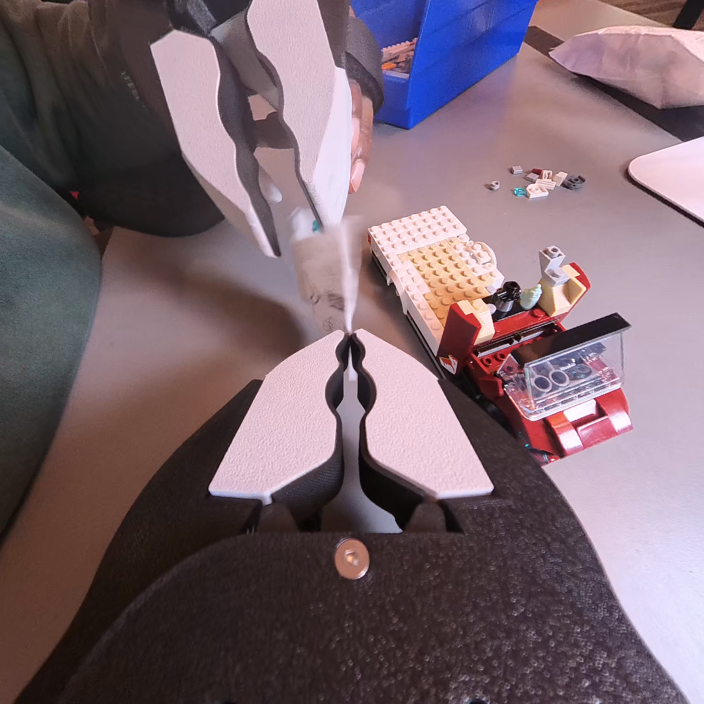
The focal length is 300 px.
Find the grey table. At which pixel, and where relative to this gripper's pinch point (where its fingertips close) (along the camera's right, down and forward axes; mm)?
(171,343), offset (-129, 2, 67)

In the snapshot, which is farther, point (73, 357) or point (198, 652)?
point (73, 357)

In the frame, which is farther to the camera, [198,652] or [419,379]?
[419,379]

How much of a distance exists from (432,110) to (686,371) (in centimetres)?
36.2

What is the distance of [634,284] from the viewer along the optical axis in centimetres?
20.2

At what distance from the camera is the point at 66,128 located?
264mm

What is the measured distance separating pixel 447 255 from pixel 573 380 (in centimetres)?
11.6

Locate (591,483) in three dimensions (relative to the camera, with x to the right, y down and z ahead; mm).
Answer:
(116, 64, 143)

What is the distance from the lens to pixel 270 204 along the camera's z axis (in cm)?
28.7

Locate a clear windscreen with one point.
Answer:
[569, 373]

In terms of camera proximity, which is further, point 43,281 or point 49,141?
point 49,141

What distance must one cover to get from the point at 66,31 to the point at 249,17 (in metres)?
0.252

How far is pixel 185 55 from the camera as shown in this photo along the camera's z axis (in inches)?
4.55

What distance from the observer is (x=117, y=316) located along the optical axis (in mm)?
229

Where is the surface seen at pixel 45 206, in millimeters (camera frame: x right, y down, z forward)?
(-239, -113, 231)

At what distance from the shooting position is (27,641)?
13.1 cm

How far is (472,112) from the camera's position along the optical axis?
0.351m

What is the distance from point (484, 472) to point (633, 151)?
0.387m

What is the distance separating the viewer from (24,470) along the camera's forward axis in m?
0.163
